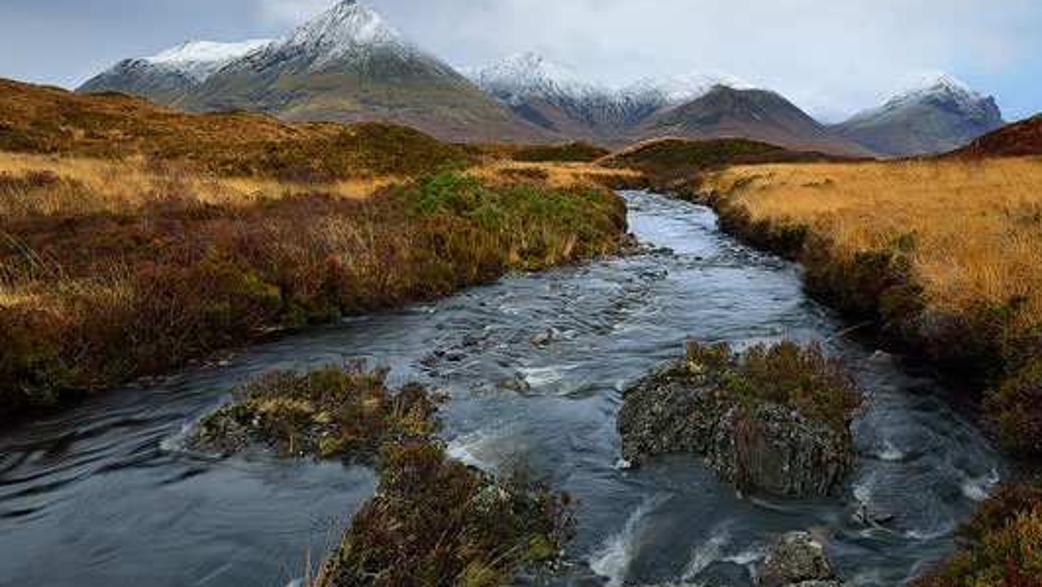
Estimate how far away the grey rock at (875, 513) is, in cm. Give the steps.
Opposite edges: (860, 506), (895, 519)
Real size ≈ 37.7 cm
Size in pixels = √((895 - 860)² + (519 - 506)²) = 37 px
Focal length ≈ 560 px
Depth = focal length · real size / size in pixels = 560 · 37.7 / 37 = 570.6 cm
